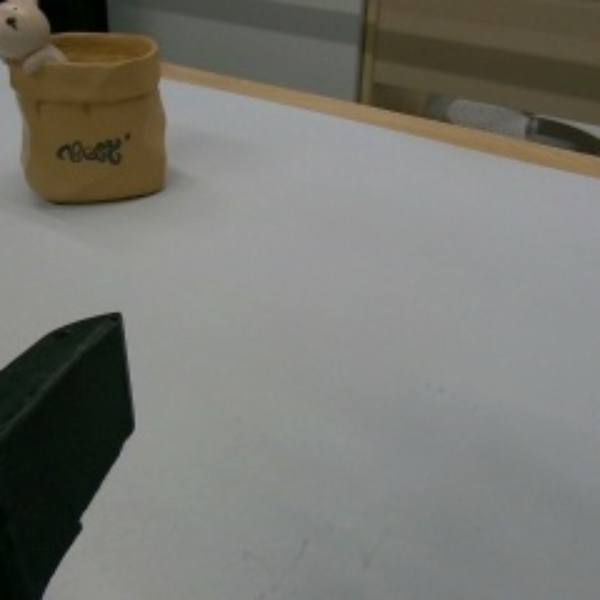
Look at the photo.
Input: Before I pick it up, is the pouch-shaped holder near (88, 101) wider than 17 centimetres?
Output: no
Input: How far is the pouch-shaped holder near (88, 101) to the bear near (13, 26)? Round it. Spell it out.
Output: four centimetres
Input: Guess how far the bear near (13, 26) is from the lens. Round it. Spell it out.
Output: twenty-five centimetres
Input: How far off is the pouch-shaped holder near (88, 101) from whoever took this picture? Round it. Spell it out.
Output: twenty-seven centimetres
